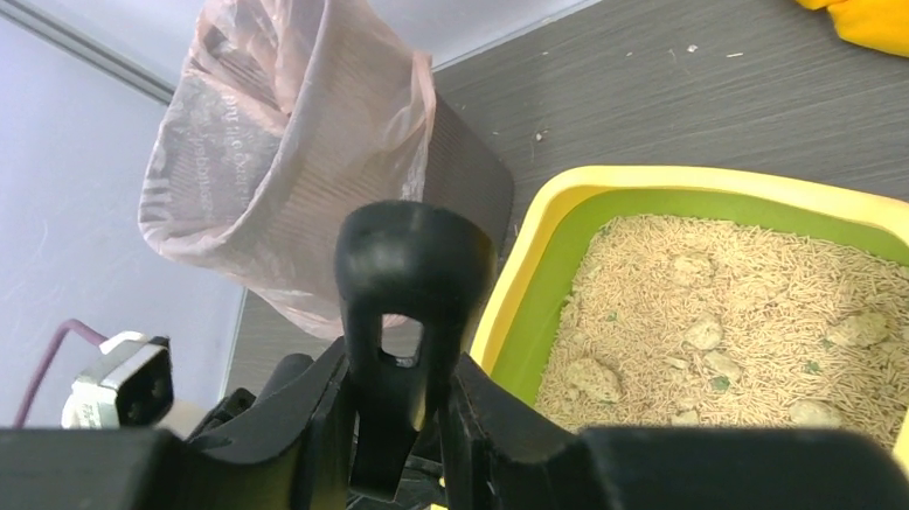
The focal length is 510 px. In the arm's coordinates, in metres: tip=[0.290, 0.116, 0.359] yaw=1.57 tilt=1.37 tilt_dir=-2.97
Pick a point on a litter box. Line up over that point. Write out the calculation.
Litter box: at (845, 216)
Where the gripper would land: (687, 451)
Error right in the image ≈ 0.126 m
Error up in the image ≈ 0.087 m
Image right, in the arm's axes = (cos(yaw), sin(yaw)) = (cos(1.57), sin(1.57)) = (0.001, 1.000)
Image up, in the arm's axes = (-sin(yaw), cos(yaw)) = (-1.000, 0.001)
Move = error right × image right + error up × image up = 0.126 × (0.001, 1.000) + 0.087 × (-1.000, 0.001) = (-0.087, 0.126) m
Goal = tip + move = (0.290, 0.116) + (-0.087, 0.126) = (0.203, 0.242) m
Distance to move = √((-0.087)² + 0.126²) = 0.153 m
Lined up before the move (within 0.02 m)? 0.153 ≥ 0.02, so no
